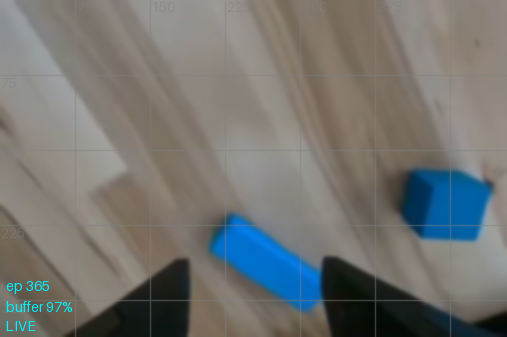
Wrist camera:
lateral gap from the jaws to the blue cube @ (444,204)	0.100 meters to the right.
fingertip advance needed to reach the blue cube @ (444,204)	0.083 meters.
